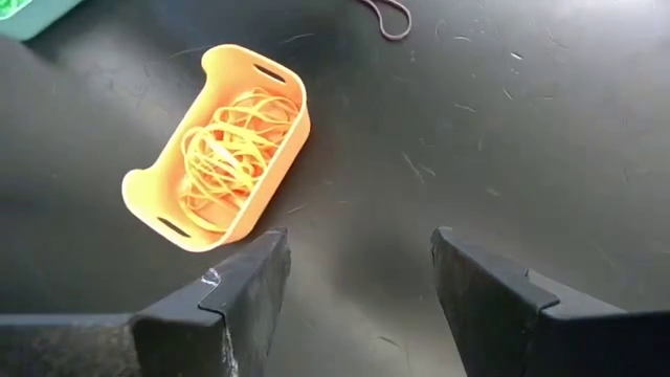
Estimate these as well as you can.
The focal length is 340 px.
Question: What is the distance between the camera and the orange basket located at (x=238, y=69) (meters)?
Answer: 0.30 m

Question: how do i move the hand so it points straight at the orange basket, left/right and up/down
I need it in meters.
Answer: 0.10 m to the left and 0.05 m up

